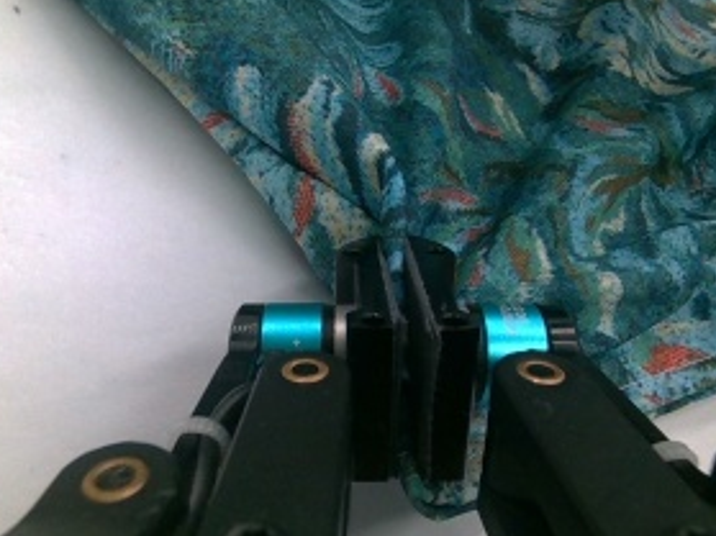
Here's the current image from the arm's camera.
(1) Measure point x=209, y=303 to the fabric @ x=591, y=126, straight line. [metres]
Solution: 0.116 metres
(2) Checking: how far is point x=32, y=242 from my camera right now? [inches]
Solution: 4.2 inches
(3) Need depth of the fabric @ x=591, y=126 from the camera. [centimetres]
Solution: 15.8 centimetres
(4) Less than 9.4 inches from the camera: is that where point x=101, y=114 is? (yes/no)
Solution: yes
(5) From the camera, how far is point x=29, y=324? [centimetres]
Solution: 9.9 centimetres
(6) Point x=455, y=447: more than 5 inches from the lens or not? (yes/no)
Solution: no
